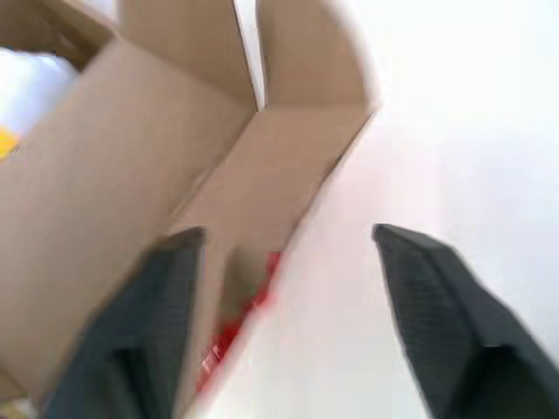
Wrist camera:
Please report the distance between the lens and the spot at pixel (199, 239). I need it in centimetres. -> 9.4 centimetres
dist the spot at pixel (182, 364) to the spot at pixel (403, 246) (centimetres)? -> 5.8 centimetres
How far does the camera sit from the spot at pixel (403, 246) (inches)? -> 3.2 inches
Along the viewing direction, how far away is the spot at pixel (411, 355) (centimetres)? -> 7.8 centimetres
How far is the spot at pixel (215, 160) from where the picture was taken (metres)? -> 0.180 metres
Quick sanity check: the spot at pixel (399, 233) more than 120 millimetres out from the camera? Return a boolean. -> False
